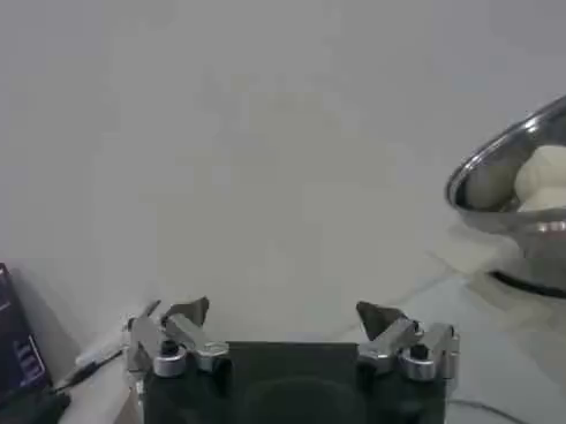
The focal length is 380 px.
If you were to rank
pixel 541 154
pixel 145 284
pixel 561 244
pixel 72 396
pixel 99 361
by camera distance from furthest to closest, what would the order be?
pixel 145 284, pixel 99 361, pixel 72 396, pixel 541 154, pixel 561 244

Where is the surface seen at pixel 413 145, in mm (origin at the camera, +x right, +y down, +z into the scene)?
(215, -110, 639)

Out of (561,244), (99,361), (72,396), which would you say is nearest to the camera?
(561,244)

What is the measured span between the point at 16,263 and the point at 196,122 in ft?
1.49

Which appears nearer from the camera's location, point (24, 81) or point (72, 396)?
point (72, 396)

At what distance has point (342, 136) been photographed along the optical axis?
0.64 metres

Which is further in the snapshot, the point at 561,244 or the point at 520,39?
the point at 520,39

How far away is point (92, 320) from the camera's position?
73.1cm

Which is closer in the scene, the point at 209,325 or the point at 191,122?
the point at 191,122

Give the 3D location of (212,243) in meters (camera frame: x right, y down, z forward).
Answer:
(-0.129, 0.058, 0.692)

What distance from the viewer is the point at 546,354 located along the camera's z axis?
0.37 metres

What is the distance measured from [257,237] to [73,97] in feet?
1.34

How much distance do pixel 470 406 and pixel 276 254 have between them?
370mm

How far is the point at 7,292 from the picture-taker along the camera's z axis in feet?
2.30

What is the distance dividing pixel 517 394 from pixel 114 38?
752 mm

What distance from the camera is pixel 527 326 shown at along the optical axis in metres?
0.32

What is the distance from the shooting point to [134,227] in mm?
691

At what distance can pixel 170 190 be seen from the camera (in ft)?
2.21

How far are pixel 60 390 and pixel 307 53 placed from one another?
2.224 feet

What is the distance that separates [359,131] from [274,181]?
0.536ft

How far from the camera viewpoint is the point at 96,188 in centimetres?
67.9

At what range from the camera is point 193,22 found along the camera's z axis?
0.61 meters

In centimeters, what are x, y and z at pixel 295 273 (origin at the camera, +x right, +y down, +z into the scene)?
(2.2, 11.3, 69.7)
